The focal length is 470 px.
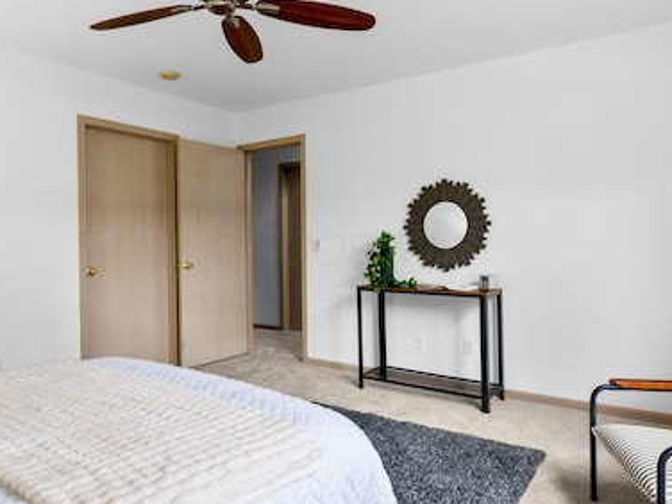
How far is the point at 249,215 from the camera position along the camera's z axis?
4759 millimetres

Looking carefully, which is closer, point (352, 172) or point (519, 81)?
point (519, 81)

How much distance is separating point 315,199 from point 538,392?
7.83ft

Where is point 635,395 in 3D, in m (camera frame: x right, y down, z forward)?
(1.86, 0.89, 2.83)

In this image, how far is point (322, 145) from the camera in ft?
13.7

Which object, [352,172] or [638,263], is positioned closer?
[638,263]

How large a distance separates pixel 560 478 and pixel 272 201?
4646 millimetres

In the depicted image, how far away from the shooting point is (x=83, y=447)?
3.98 feet

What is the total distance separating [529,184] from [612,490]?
191cm

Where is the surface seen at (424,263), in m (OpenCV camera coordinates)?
(0.70, 0.09, 3.65)

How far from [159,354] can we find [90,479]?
130 inches

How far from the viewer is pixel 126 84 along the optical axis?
3.83 meters

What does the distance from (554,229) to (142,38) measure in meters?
2.92

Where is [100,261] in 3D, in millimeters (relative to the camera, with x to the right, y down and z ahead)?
(-1824, 74, 3810)

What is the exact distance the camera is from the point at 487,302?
3.16 metres

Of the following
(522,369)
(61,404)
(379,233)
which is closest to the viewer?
(61,404)

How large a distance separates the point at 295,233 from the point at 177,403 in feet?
14.9

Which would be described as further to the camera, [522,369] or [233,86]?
[233,86]

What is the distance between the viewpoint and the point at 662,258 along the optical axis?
2.74 m

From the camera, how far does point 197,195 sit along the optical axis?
169 inches

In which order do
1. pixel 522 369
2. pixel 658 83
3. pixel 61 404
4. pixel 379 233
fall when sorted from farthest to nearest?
pixel 379 233 > pixel 522 369 > pixel 658 83 > pixel 61 404

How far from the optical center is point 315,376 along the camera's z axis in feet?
13.0

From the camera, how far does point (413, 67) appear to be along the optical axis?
3461 mm
